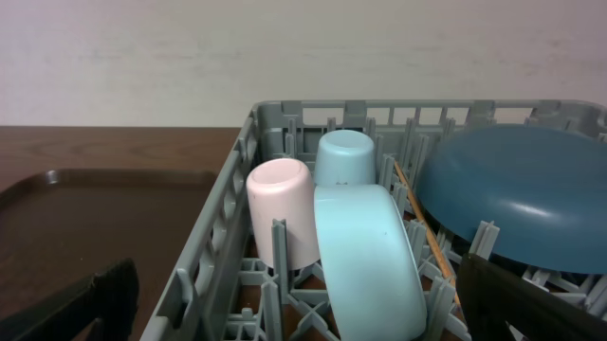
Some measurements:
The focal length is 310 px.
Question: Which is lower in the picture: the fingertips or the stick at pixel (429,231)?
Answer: The fingertips are lower in the picture.

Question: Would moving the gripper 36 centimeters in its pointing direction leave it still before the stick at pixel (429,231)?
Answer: No.

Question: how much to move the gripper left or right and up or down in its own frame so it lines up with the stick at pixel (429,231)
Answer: The gripper should go 119 millimeters to the right and 101 millimeters down.

